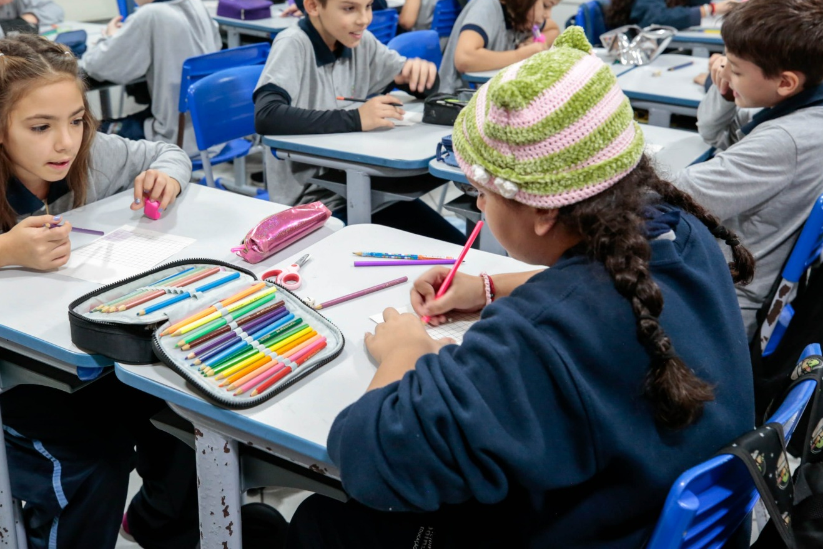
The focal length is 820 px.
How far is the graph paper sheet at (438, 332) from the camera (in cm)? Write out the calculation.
Edge pixels: (370, 316), (473, 324)
Actual size across the view ≈ 16.5 cm
Apparent size = √((473 - 370)² + (324 - 316)²) = 103 px
Distance from the camera = focal length · actual size / apparent size = 820 · 16.5 / 103 = 131.4 cm
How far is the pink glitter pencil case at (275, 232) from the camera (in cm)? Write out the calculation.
Edge pixels: (237, 254), (325, 205)
Actual size across the view ≈ 20.0 cm
Apparent size = √((325 - 237)² + (254 - 205)²) = 101 px
Distance from the camera = focal length · actual size / apparent size = 820 · 20.0 / 101 = 162.4 cm
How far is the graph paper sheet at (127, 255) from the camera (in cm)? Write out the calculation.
Edge pixels: (60, 271), (195, 240)
Actual size across the view ≈ 27.0 cm
Apparent size = √((195 - 60)² + (271 - 240)²) = 139 px
Distance from the camera = focal length · actual size / apparent size = 820 · 27.0 / 139 = 159.3 cm
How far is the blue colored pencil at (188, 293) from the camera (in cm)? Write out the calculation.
Edge pixels: (137, 315), (240, 274)
Actual size across the view ≈ 17.6 cm
Apparent size = √((240 - 137)² + (315 - 274)²) = 111 px
Distance from the camera = focal length · actual size / apparent size = 820 · 17.6 / 111 = 130.0 cm
